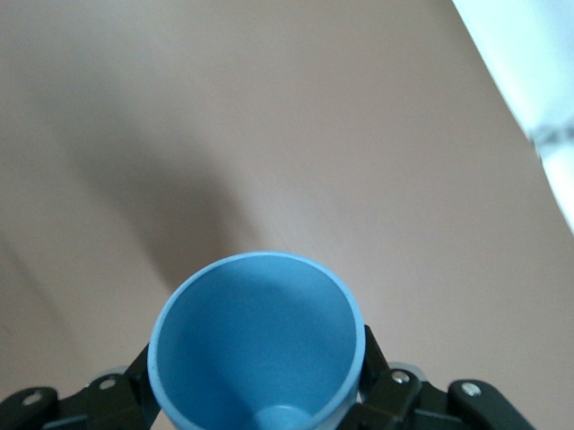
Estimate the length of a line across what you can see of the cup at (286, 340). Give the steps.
Actual span: about 7.7 cm
Opposite edges: (151, 340), (364, 340)
Span in pixels = 364 - 151 = 213 px
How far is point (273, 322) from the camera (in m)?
0.170
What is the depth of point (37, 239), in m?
0.296
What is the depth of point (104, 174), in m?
0.304
